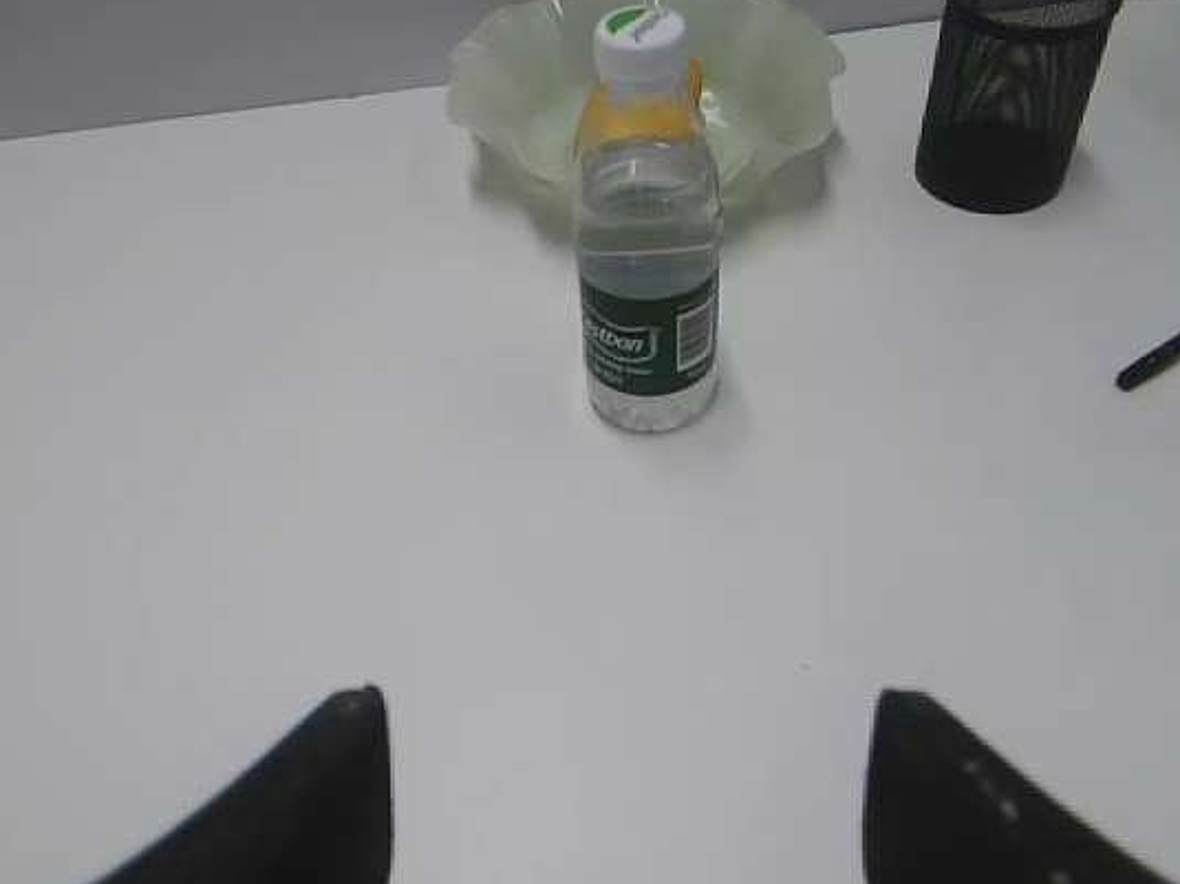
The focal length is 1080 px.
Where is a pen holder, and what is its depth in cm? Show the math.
Position in the image: (1020, 47)
Opposite edges: (931, 78), (1083, 105)
Span in pixels = √((1083 − 931)² + (105 − 78)²) = 154 px
Physical span ≈ 7.4 cm
Depth = focal length × physical span / span in pixels = 1080 × 7.4 / 154 = 51.9 cm
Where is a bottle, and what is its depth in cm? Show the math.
Position in the image: (647, 190)
Opposite edges: (576, 219), (720, 219)
Span in pixels = 720 − 576 = 144 px
Physical span ≈ 5.5 cm
Depth = focal length × physical span / span in pixels = 1080 × 5.5 / 144 = 41.2 cm
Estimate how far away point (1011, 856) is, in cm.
8.4
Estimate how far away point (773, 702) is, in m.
0.39
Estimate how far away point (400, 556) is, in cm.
44.2
